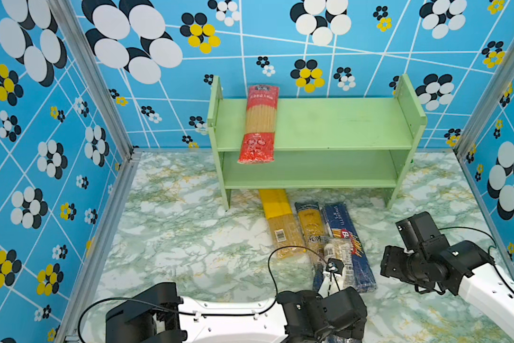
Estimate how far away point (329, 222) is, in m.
1.004
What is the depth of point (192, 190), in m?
1.121
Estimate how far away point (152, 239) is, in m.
1.008
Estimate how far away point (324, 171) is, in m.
1.002
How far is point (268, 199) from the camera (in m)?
1.065
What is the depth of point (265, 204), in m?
1.054
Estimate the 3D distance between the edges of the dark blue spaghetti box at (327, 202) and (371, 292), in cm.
28.0
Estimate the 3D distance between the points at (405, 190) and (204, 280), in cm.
67.4
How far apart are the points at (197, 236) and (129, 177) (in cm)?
35.7
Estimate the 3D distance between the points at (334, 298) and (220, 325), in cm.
21.2
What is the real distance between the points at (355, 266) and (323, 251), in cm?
8.9
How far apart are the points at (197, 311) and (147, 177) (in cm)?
78.1
